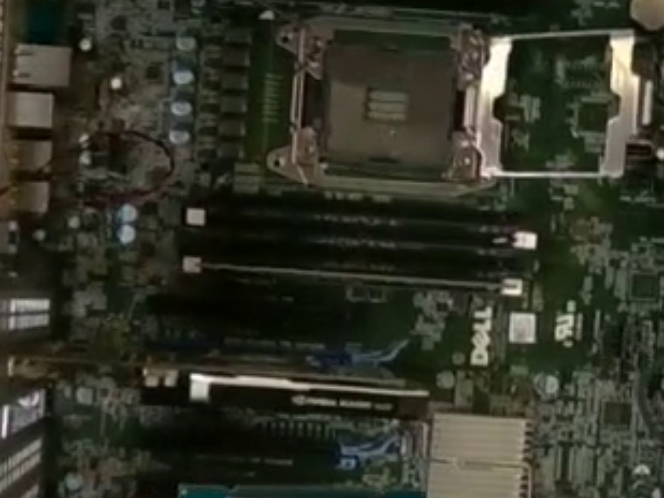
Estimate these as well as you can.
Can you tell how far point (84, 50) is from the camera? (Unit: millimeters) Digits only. 371
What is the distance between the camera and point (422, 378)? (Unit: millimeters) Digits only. 389
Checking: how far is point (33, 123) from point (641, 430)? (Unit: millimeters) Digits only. 302
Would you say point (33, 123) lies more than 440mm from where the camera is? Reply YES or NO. NO
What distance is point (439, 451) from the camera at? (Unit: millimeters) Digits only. 381
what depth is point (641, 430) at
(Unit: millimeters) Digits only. 398
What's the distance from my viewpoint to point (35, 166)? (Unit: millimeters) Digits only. 362
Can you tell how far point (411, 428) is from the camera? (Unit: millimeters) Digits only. 386
